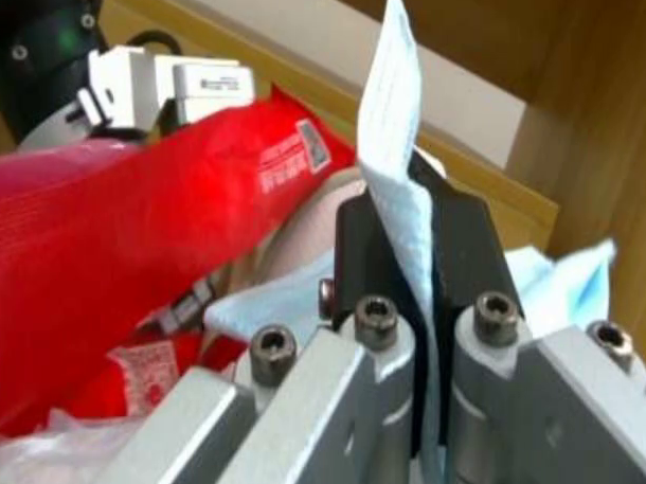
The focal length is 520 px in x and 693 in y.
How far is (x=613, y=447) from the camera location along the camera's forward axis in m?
0.06

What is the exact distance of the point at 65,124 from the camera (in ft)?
0.63

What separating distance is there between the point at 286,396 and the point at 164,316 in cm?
11.5

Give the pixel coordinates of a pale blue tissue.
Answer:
(392, 124)

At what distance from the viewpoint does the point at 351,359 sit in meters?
0.08

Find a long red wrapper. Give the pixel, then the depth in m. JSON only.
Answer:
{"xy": [4, 252], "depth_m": 0.128}

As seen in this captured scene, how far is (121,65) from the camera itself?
0.668 ft

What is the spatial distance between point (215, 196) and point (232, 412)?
10.7 cm

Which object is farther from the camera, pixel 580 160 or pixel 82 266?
pixel 580 160

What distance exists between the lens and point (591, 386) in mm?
70

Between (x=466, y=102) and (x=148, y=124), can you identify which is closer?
(x=148, y=124)

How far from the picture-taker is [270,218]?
0.20m

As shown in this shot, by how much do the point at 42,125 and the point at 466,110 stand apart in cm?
91.6

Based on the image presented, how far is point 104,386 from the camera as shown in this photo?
15.8 centimetres

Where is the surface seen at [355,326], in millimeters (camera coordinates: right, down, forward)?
(6, 12, 96)

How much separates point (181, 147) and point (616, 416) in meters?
0.14

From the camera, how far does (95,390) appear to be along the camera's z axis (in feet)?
0.51

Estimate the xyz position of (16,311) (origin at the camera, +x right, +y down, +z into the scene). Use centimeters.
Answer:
(-7.5, 1.2, 13.1)

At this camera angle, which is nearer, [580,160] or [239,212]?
[239,212]
